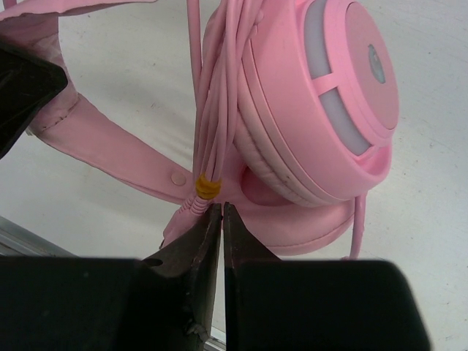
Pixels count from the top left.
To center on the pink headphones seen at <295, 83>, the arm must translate right.
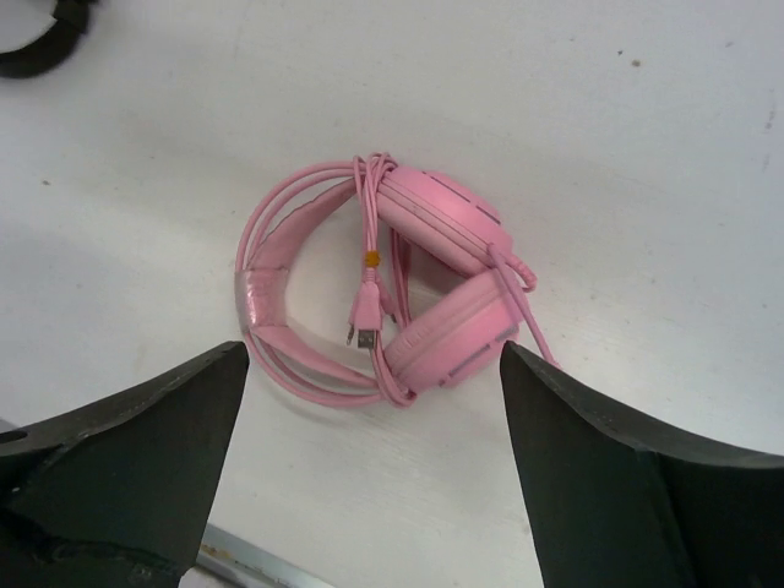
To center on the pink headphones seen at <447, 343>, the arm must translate right.
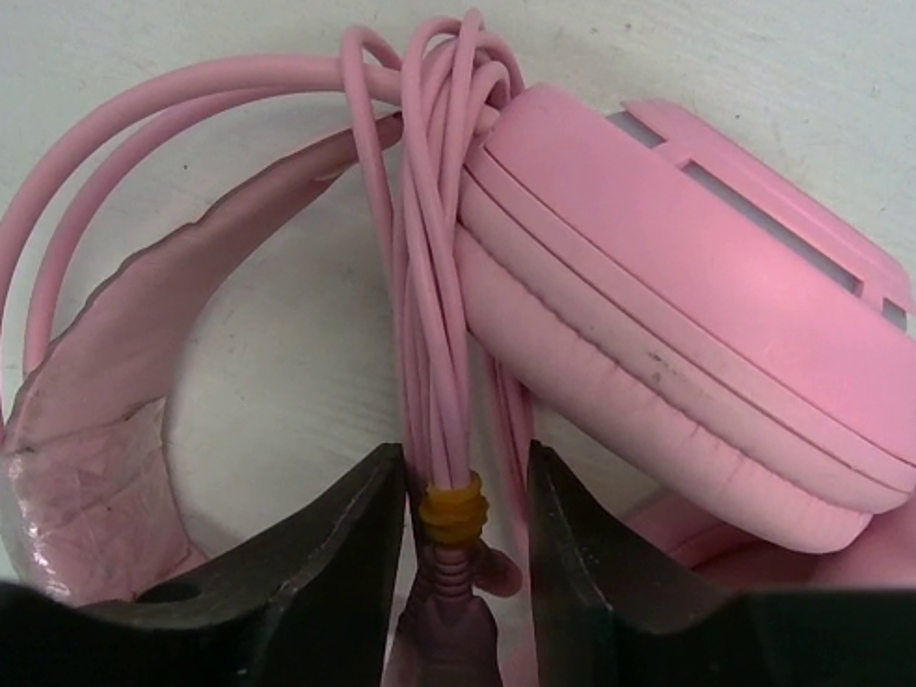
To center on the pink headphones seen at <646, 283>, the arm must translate right.
